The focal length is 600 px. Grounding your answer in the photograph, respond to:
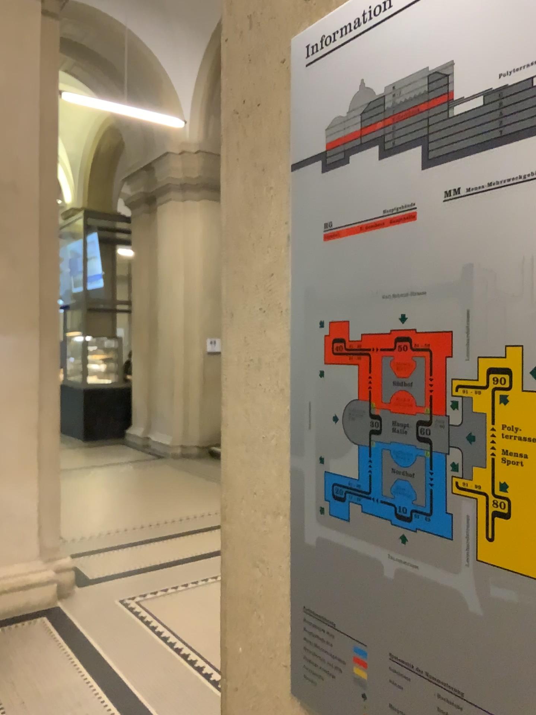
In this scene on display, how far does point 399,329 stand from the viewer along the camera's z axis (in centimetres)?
67

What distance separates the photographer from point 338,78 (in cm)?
75

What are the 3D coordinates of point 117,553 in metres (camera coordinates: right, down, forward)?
(-1.17, 1.58, 4.68)

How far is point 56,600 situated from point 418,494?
3.86 meters

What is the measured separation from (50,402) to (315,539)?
356cm

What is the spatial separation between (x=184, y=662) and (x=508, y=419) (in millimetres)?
3112

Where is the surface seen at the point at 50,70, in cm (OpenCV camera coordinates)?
(-147, -189, 407)

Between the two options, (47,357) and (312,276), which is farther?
(47,357)

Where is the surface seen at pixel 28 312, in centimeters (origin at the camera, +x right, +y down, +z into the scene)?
(-153, -24, 385)

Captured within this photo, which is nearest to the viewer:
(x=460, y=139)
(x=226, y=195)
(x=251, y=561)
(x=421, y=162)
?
(x=460, y=139)

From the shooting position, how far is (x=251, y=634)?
0.93 meters

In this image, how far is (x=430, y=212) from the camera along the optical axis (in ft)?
2.07

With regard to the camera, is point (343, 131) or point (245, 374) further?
point (245, 374)

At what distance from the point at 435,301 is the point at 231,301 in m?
0.42

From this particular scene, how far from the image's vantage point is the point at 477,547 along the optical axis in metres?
0.58

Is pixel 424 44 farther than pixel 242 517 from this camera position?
No

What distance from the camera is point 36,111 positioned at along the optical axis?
3945mm

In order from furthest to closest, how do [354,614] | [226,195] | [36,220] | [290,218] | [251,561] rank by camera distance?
1. [36,220]
2. [226,195]
3. [251,561]
4. [290,218]
5. [354,614]

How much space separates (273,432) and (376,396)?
231mm

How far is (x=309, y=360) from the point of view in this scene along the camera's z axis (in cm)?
80

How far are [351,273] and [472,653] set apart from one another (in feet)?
1.40

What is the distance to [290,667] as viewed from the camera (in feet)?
2.78

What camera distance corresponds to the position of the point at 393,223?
673 millimetres
